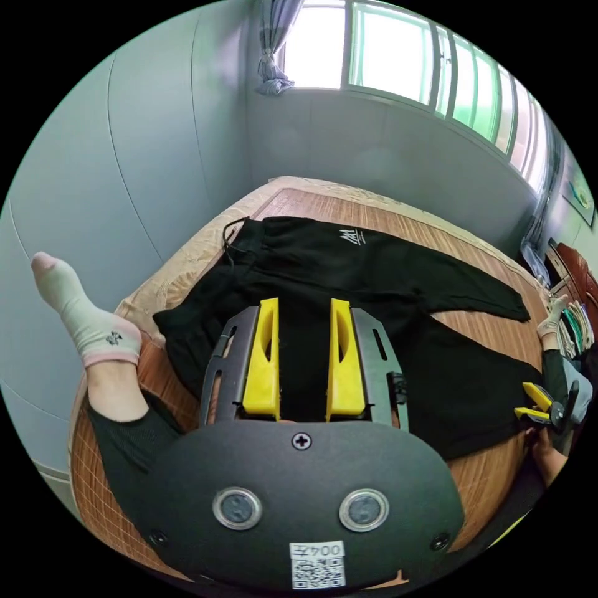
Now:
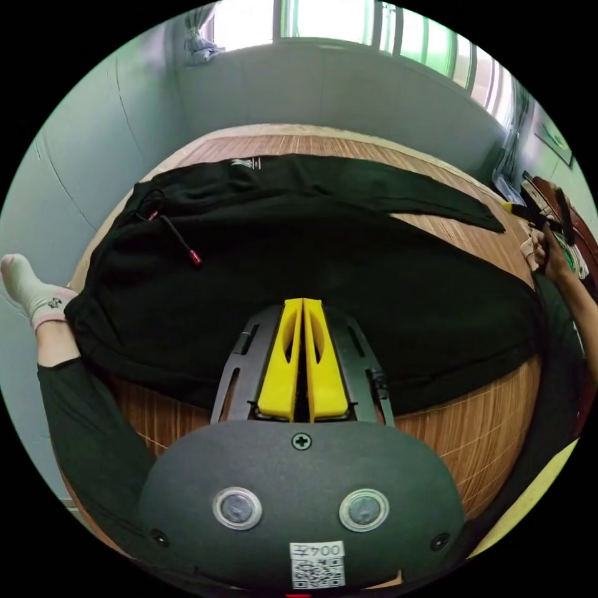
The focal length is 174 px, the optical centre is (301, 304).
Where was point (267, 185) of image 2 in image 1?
[357, 272]
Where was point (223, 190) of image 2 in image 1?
[319, 266]
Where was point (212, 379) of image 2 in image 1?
hidden
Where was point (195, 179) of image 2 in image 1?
[285, 240]
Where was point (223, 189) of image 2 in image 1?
[318, 265]
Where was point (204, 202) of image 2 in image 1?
[303, 275]
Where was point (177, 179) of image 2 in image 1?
[264, 231]
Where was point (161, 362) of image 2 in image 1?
hidden
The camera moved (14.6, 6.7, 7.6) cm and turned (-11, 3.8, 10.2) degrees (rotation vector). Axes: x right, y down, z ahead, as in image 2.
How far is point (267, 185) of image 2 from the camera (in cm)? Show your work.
In image 1: (357, 272)
Lens distortion: too large to triangulate
Estimated depth ~ 28.9 cm
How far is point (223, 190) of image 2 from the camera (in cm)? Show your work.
In image 1: (319, 266)
Lens distortion: too large to triangulate
Estimated depth ~ 28.0 cm
